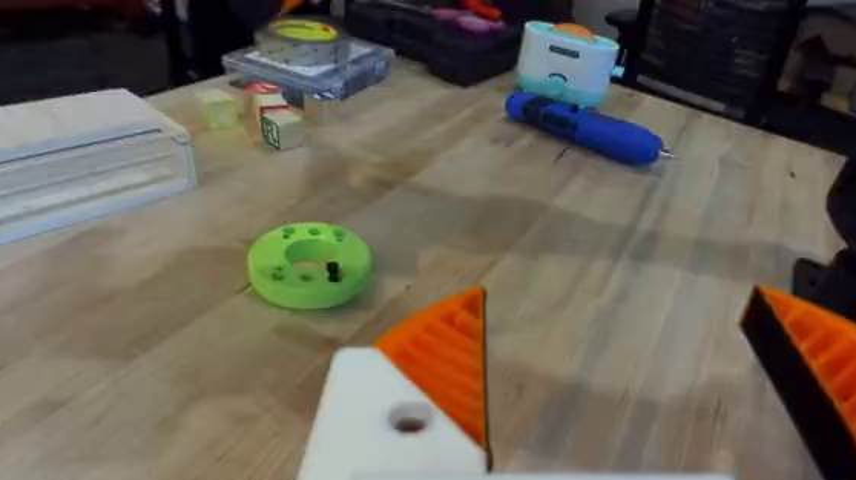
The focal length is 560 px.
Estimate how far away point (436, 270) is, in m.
0.460
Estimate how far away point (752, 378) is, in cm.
41.9
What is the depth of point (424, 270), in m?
0.457
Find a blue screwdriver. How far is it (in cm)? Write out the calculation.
Position in the image: (623, 140)
Endpoints: (507, 102), (673, 157)
Size in the image = sqrt((673 - 507)^2 + (157 - 102)^2) = 175 px
True size ≈ 22.7 cm
Depth = focal length * true size / size in the image = 560 * 22.7 / 175 = 72.6 cm
